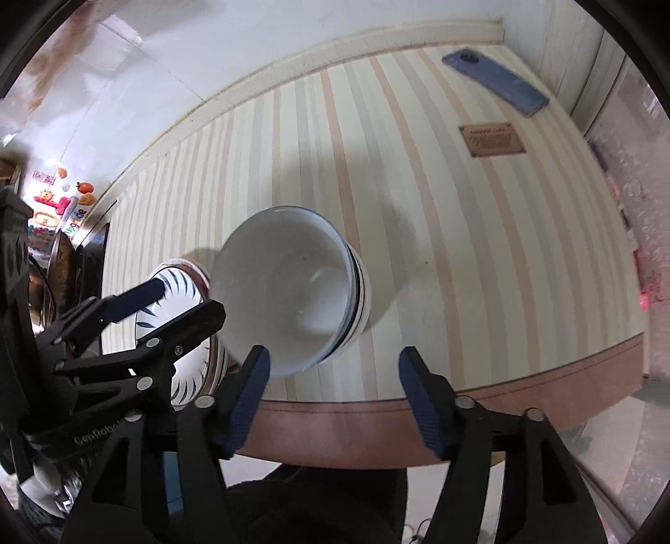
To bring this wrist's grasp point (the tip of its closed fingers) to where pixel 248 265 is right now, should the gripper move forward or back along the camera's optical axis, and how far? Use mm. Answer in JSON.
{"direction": "forward", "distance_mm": 67}

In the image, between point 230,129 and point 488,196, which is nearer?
point 488,196

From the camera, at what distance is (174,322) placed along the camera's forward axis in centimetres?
10.8

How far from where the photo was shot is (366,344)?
233 mm

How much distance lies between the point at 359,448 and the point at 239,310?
6.93 inches

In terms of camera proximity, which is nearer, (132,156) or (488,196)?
(488,196)

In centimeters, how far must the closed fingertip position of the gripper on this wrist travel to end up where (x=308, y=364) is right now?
3.2

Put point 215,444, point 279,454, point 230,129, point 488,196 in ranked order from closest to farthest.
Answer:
1. point 215,444
2. point 488,196
3. point 279,454
4. point 230,129

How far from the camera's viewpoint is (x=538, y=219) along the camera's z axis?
19.1 centimetres

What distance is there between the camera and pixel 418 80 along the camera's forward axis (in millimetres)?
254

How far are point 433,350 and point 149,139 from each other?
61.5 cm

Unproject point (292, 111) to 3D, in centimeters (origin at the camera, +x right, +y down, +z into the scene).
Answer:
(-6.0, -24.9, 31.1)

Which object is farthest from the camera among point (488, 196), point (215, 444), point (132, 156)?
point (132, 156)

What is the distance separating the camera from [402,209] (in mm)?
240

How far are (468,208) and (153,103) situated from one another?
0.524 metres

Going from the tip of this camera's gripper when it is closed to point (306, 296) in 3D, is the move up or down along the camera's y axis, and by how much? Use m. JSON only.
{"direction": "up", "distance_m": 0.024}

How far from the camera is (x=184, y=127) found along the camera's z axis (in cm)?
37.0

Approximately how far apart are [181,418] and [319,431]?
209 millimetres

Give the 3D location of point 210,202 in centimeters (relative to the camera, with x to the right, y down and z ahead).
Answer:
(-17.8, -11.8, 33.3)

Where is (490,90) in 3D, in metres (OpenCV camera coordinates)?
(0.204, -0.251, 0.218)

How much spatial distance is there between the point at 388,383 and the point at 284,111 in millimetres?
377

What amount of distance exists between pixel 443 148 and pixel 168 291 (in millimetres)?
383

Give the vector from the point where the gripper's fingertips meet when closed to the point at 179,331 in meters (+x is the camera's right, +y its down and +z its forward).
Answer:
(-0.076, -0.013, -0.021)

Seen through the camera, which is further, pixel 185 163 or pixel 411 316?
pixel 185 163

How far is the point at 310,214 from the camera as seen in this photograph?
6.38 inches

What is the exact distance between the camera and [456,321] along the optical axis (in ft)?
0.689

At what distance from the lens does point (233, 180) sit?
1.064 feet
